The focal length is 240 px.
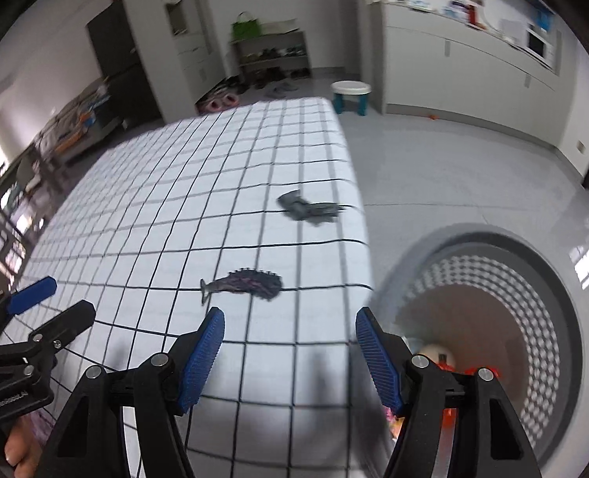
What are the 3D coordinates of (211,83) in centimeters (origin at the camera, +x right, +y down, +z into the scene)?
(-86.2, -167.7, 206.9)

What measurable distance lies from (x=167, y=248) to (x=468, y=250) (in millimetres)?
321

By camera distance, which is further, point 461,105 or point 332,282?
point 461,105

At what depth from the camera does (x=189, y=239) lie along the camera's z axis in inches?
9.88

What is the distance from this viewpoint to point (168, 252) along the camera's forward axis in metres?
0.243

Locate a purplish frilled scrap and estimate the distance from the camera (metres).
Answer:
[245, 284], 0.194 metres

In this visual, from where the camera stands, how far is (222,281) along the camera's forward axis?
199 mm

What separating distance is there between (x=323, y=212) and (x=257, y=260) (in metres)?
0.080

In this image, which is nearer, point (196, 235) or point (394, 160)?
point (196, 235)

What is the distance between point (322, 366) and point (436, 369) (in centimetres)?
10.2

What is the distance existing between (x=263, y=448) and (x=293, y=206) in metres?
0.218

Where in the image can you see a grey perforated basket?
(524, 303)

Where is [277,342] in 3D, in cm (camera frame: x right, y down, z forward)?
(-1.3, 7.7, 16.9)

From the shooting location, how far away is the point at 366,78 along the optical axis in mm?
1571

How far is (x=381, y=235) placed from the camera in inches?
31.08

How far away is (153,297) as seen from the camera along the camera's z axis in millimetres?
208

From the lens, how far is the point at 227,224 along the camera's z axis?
0.256 metres

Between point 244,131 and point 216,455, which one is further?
point 244,131

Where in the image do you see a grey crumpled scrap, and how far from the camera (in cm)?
(308,209), 24.0 cm

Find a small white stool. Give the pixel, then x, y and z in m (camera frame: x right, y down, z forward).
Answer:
(351, 92), at (0.361, -0.934, 1.295)

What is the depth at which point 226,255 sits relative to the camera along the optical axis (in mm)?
229
